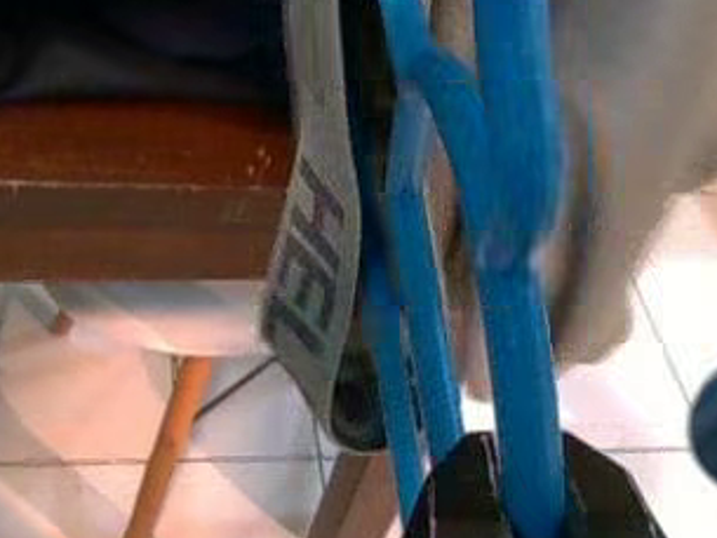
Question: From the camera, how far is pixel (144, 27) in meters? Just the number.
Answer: 0.37

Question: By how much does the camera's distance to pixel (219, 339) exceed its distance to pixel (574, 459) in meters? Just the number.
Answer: 0.59

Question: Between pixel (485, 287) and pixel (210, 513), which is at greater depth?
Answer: pixel (210, 513)

